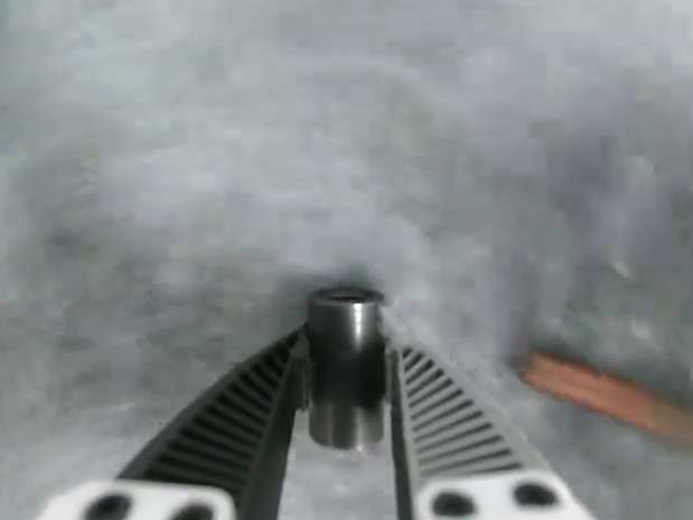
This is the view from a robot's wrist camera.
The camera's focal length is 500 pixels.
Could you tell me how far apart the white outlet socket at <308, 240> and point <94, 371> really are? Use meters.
No white outlet socket in view, so I can't say.
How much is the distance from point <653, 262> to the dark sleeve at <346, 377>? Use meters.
Around 0.073 meters, point to point.
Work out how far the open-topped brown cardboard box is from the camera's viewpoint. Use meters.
I don't see an open-topped brown cardboard box.
